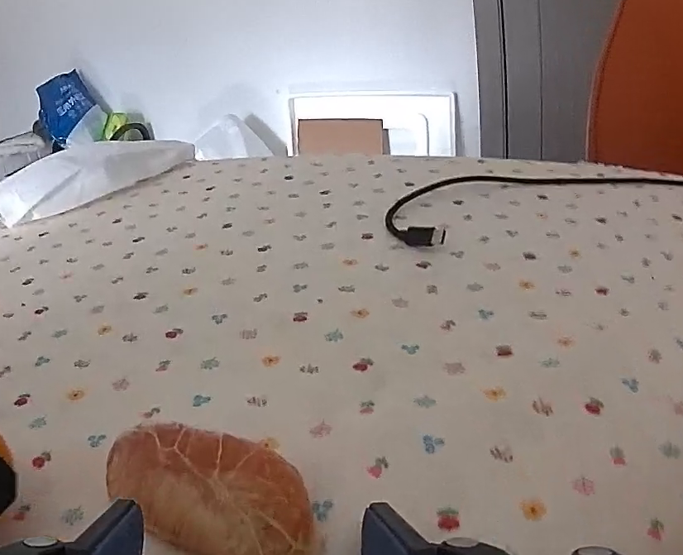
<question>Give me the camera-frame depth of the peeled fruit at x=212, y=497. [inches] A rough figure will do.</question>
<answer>6in</answer>
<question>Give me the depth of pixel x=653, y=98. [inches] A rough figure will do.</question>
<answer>21in</answer>
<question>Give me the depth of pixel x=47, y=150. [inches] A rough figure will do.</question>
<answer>72in</answer>
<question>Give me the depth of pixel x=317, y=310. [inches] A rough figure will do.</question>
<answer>11in</answer>
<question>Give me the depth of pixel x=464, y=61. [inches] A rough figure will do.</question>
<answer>62in</answer>
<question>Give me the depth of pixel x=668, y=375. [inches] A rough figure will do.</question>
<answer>9in</answer>
